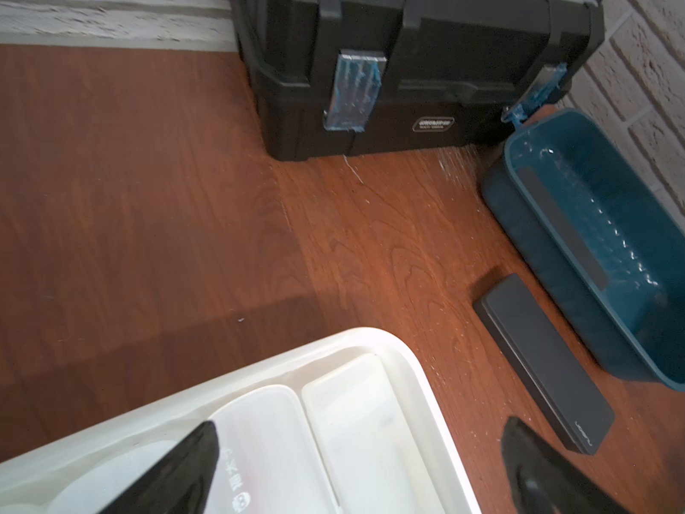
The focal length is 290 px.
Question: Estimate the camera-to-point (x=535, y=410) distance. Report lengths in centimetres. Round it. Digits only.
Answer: 32

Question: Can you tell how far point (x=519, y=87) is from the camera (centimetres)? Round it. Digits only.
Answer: 33

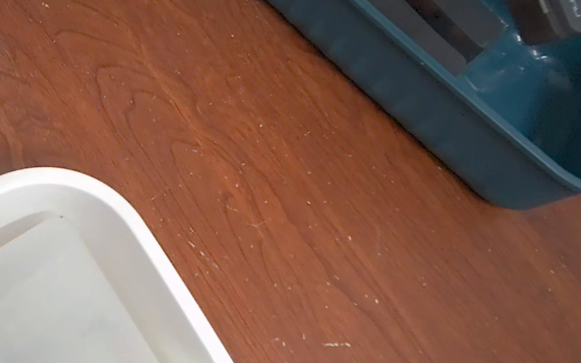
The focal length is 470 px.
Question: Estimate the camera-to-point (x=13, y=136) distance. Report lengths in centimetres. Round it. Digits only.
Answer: 26

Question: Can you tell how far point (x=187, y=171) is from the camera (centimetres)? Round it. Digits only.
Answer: 32

